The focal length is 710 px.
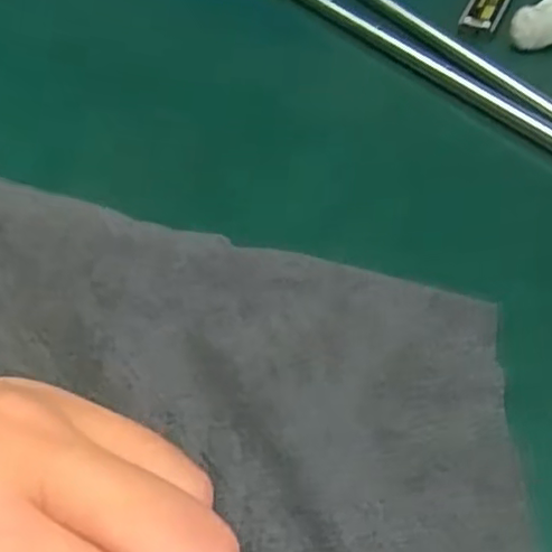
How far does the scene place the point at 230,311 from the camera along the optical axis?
19.9cm

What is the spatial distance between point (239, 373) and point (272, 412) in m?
0.015

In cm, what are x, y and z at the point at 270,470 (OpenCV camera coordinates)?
(-0.1, 4.7, 17.5)

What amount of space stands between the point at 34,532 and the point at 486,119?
225 mm

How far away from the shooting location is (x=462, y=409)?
187mm

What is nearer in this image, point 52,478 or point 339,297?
point 52,478

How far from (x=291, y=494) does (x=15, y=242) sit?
111 mm

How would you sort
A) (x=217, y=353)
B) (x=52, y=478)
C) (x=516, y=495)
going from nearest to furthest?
(x=52, y=478) < (x=516, y=495) < (x=217, y=353)

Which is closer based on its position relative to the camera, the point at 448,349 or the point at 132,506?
the point at 132,506

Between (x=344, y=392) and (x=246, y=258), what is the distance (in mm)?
48

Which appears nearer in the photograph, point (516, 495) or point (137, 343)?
point (516, 495)

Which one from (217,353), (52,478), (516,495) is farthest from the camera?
(217,353)

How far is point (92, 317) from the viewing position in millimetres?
197

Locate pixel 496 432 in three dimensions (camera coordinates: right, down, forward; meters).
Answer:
(0.057, 0.041, 0.183)

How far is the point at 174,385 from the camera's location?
189mm

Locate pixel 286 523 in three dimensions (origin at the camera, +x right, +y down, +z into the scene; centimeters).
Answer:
(0.2, 5.8, 16.8)

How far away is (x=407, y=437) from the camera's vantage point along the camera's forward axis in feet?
0.602

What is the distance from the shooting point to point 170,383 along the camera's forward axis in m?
0.190

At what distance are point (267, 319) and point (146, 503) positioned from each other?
82 millimetres

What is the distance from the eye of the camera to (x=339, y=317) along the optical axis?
0.204 meters

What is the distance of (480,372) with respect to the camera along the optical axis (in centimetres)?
19.4

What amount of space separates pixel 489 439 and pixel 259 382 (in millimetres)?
61

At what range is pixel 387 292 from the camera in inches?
8.19
